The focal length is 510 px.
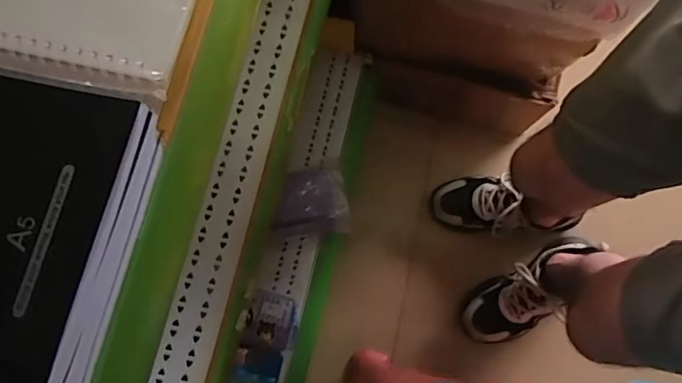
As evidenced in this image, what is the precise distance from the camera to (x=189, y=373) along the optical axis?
0.521m

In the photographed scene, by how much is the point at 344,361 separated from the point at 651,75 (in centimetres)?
72.5

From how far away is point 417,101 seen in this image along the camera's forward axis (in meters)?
1.007

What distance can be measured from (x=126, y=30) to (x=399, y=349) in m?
0.805

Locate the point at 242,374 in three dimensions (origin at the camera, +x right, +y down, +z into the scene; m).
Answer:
(-0.148, 0.274, 0.765)

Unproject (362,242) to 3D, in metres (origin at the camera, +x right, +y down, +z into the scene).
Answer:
(0.043, 0.102, 1.025)

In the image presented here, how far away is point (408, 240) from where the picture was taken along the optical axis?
1.025 metres

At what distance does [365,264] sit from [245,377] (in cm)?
34.0

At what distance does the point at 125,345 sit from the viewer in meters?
0.272

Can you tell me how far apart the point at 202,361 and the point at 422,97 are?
67.2cm

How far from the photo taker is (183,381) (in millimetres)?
519

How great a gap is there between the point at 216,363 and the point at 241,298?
0.230 ft

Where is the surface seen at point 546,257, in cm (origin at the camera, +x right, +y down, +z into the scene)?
(36.6, 11.7, 90.9)

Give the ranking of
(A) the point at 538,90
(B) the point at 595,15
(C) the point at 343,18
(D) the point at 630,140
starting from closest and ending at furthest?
1. (D) the point at 630,140
2. (B) the point at 595,15
3. (C) the point at 343,18
4. (A) the point at 538,90

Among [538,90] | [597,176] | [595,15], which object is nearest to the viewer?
[597,176]

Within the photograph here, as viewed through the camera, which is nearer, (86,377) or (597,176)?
(86,377)

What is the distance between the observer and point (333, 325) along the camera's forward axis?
0.968 m

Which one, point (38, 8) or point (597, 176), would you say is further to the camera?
point (597, 176)

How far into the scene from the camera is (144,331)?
0.925 ft

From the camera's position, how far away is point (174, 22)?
0.270 meters

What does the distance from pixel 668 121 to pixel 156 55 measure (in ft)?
1.248

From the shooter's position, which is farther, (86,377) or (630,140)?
(630,140)

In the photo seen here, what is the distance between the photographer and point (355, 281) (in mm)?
1001
